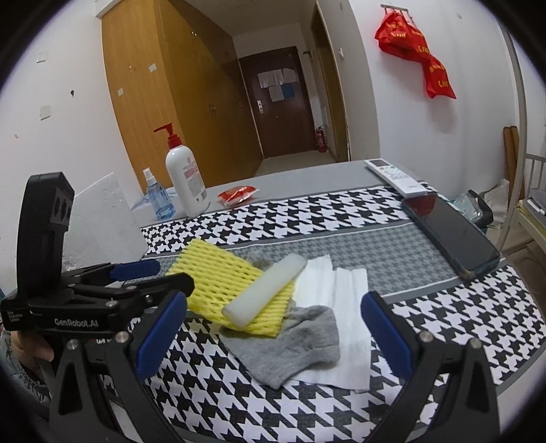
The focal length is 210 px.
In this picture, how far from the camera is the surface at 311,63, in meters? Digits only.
2.573
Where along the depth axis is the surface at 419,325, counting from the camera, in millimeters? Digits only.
129
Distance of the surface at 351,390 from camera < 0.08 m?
Nope
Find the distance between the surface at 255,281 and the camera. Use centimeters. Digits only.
18.0
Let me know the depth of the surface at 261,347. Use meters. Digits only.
0.144
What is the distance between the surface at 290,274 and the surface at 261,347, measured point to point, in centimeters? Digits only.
7.8
